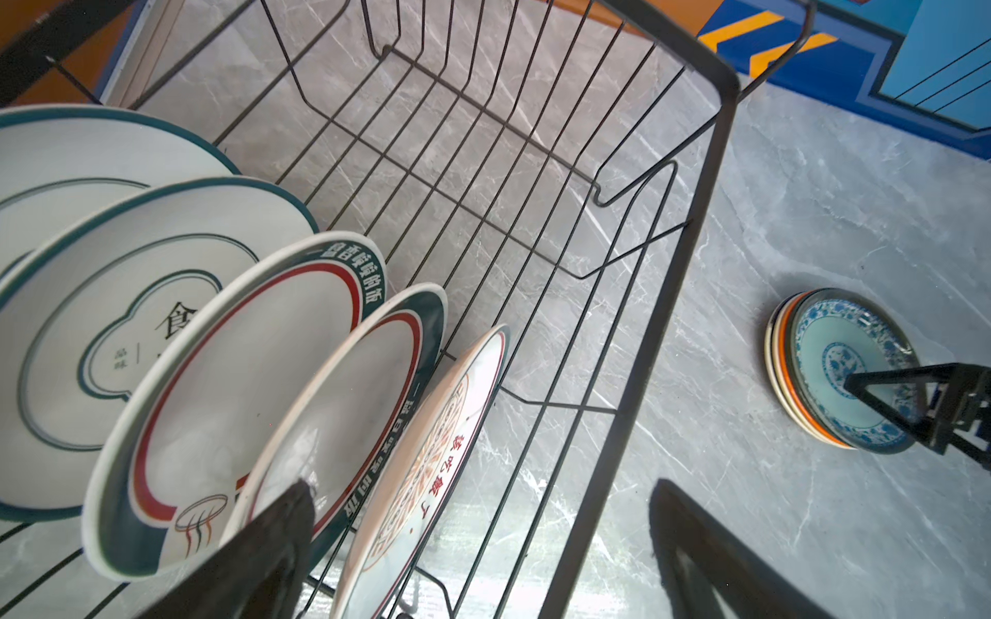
Which way should I slide the picture under the crop box to centre the plate near 108,291, left or right? right
Which side, left or right, should the arm veer to deliberately nudge the plate near 108,291? left
